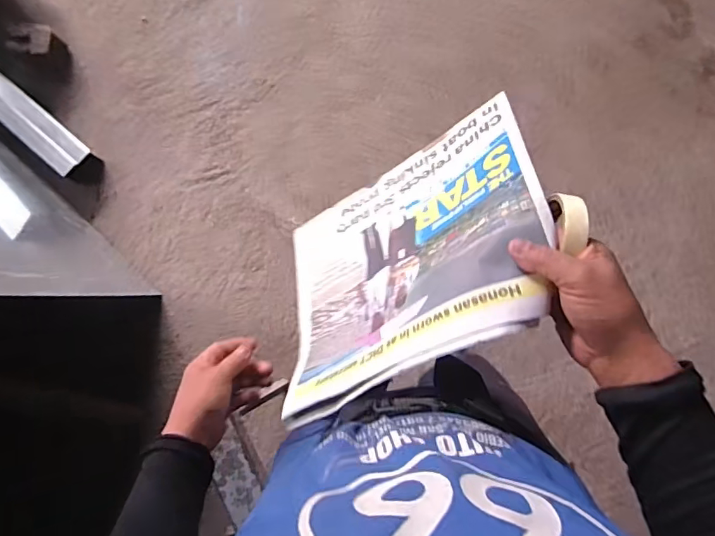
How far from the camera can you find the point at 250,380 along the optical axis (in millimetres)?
612

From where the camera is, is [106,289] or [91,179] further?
[91,179]

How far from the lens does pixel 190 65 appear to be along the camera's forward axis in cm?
154.8

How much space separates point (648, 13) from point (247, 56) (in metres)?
1.206

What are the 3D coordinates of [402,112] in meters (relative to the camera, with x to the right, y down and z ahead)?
(0.132, -0.454, 1.450)

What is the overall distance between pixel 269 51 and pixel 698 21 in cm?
126.6

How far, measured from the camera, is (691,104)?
4.683ft

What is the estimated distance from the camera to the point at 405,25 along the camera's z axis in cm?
151.5

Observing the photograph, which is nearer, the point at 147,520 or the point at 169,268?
the point at 147,520

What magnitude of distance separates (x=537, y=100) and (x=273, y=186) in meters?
0.813

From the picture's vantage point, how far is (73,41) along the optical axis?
1.580 meters

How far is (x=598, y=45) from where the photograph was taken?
4.839 feet

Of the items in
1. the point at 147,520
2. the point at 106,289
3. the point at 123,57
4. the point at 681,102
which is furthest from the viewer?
the point at 123,57

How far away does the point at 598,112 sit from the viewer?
4.683ft

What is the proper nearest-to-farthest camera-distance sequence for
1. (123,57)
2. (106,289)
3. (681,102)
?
(106,289), (681,102), (123,57)

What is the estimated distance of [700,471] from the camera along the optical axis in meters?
0.347

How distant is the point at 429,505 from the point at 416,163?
0.415 metres

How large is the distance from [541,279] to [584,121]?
1.233m

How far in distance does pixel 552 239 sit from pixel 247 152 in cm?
122.9

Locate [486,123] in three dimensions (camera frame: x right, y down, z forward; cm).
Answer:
(13.5, -15.0, 51.6)

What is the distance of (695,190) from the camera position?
54.72 inches

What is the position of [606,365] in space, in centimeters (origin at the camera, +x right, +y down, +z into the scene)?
(19.0, 7.4, 37.8)

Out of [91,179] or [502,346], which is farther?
[91,179]
